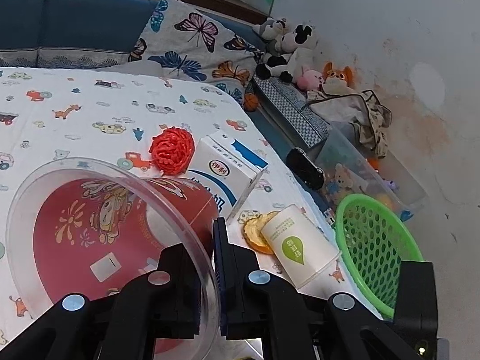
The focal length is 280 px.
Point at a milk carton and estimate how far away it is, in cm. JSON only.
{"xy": [225, 165], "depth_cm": 25.1}
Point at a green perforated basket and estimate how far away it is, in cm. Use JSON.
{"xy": [373, 240], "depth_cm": 51.0}
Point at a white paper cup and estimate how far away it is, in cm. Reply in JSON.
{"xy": [302, 248], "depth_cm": 26.4}
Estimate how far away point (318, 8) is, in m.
1.264
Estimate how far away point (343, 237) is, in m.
0.370
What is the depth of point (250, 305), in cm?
7.0
